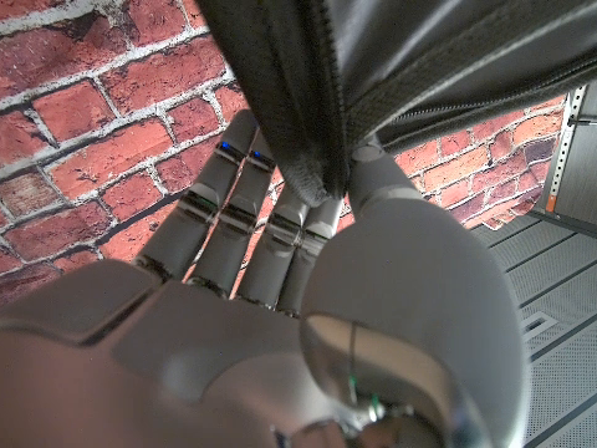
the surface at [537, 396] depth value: 112.5 cm
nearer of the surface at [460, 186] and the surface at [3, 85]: the surface at [3, 85]
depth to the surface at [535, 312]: 140.8 cm
